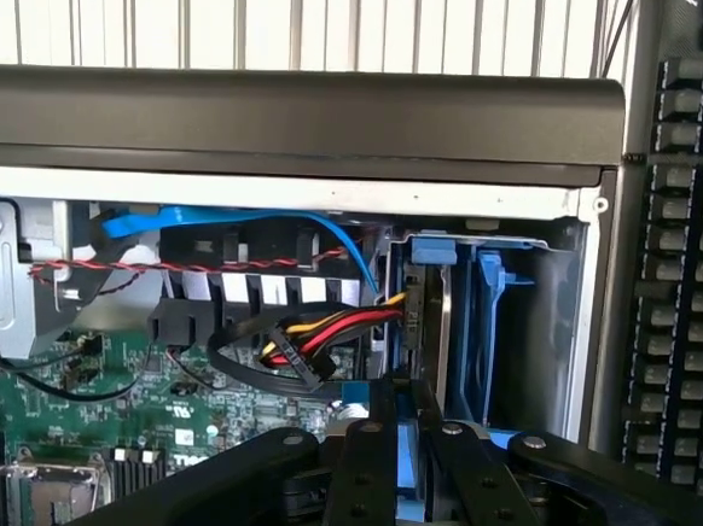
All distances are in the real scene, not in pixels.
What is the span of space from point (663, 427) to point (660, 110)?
205mm

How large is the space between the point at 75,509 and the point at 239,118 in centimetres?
35.5

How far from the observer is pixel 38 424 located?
361mm

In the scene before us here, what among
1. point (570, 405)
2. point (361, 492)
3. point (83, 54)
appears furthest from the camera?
point (83, 54)

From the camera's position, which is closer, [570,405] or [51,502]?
[570,405]

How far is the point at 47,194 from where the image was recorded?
0.579 ft

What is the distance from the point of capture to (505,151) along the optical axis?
15.6 cm

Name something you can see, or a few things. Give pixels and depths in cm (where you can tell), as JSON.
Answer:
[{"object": "black keyboard", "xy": [691, 272], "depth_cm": 28.9}, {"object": "upright blue carrier", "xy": [486, 332], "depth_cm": 20.8}, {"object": "flat blue data cable", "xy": [256, 216]}, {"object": "bright blue plastic carrier", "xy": [406, 461]}]

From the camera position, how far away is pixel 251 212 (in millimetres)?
189

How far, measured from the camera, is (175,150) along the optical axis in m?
0.167

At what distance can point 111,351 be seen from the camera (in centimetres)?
34.8

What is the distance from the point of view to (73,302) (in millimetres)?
197

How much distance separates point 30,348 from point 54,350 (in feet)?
0.334

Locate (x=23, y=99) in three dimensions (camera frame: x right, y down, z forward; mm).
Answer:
(-117, -59, 171)

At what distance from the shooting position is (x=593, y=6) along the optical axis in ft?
1.028

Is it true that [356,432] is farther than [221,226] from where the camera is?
No

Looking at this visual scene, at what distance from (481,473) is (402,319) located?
93mm

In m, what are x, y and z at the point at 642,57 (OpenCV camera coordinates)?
(0.191, -0.136, 0.305)
